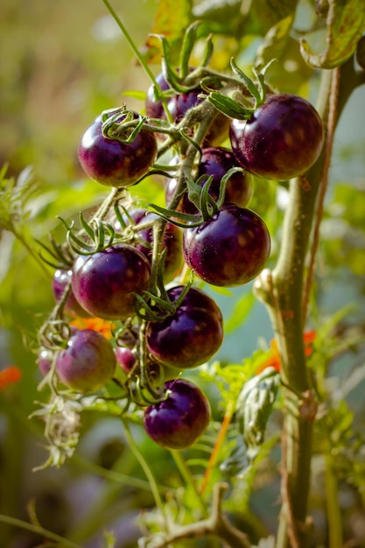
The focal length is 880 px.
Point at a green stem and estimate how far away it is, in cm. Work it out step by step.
Position in the image: (147, 473)
Opposite edges: (122, 419), (168, 530)
Apparent span = √((168 − 122)² + (530 − 419)²) = 120 px
Actual span ≈ 5.5 cm
Distance = focal length × actual span / apparent span = 880 × 5.5 / 120 = 40.3 cm
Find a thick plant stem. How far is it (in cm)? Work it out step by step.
Position in the image: (294, 322)
Opposite edges: (284, 546), (322, 73)
Apparent span = √((322 − 284)² + (546 − 73)²) = 475 px
Actual span ≈ 20.9 cm
Distance = focal length × actual span / apparent span = 880 × 20.9 / 475 = 38.7 cm
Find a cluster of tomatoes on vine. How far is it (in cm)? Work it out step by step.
Position in the image: (170, 238)
Opposite edges: (96, 390), (235, 67)
Apparent span = √((235 − 96)² + (390 − 67)²) = 352 px
Actual span ≈ 12.8 cm
Distance = focal length × actual span / apparent span = 880 × 12.8 / 352 = 32.0 cm
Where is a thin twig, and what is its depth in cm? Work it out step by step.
Position in the image: (322, 186)
Opposite edges: (303, 324), (338, 66)
Apparent span = √((338 − 303)² + (324 − 66)²) = 260 px
Actual span ≈ 10.9 cm
Distance = focal length × actual span / apparent span = 880 × 10.9 / 260 = 36.9 cm
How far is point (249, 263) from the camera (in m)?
0.30
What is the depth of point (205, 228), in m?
0.30
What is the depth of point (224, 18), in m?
0.46
